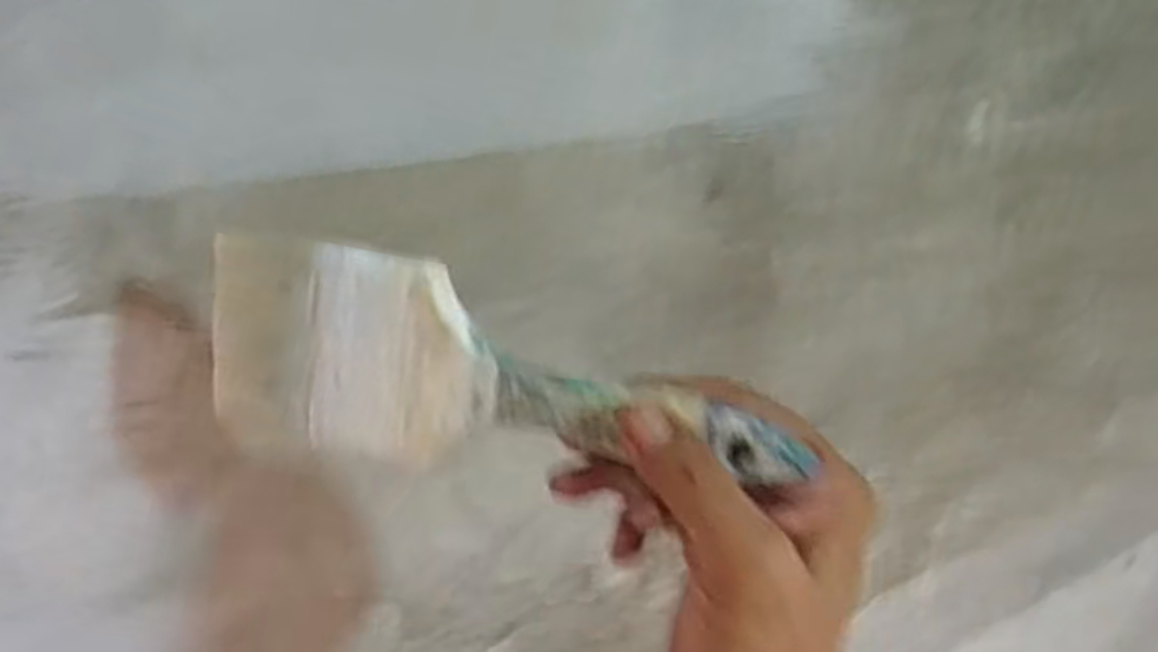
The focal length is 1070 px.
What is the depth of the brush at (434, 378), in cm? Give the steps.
Opposite edges: (213, 393), (818, 458)
Actual size across the line of sight: about 20.1 cm
Size in the image = sqrt((818 - 213)^2 + (458 - 393)^2) = 608 px
Distance = focal length * actual size / size in the image = 1070 * 20.1 / 608 = 35.4 cm
